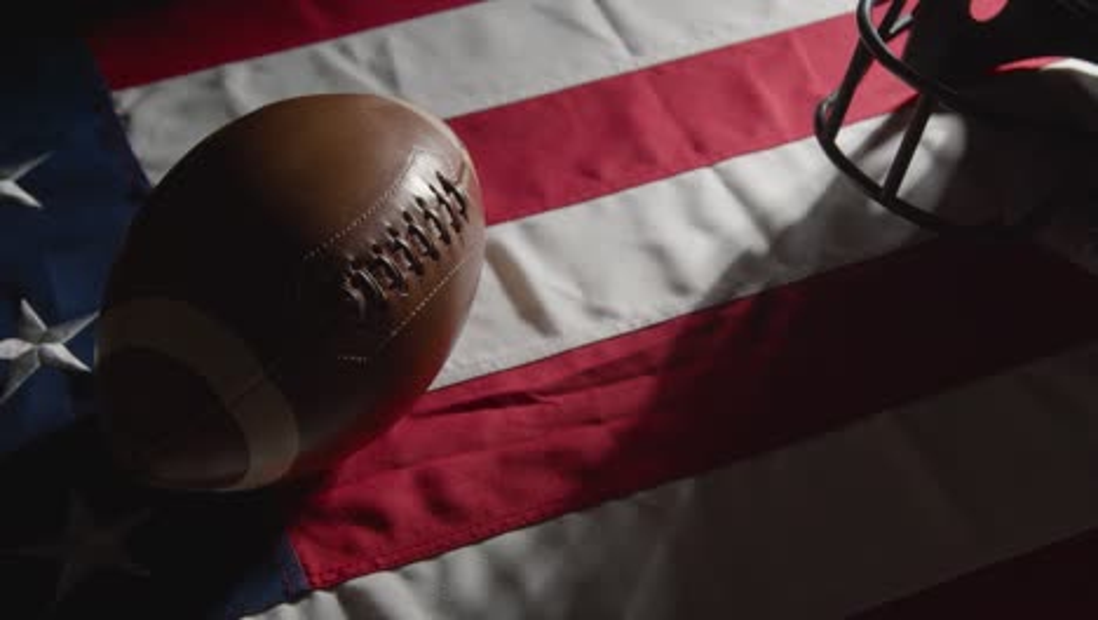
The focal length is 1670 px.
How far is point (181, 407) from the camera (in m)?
0.885
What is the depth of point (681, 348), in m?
1.071
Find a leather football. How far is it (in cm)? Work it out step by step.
Position in the image: (285, 292)
Endpoints: (125, 466), (439, 123)
Size in pixels = √((439 − 125)² + (466 − 123)²) = 465 px
Real size ≈ 25.0 cm
Distance from the camera = focal length × real size ÷ size in pixels = 1670 × 25.0 ÷ 465 = 89.8 cm
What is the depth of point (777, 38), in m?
1.254
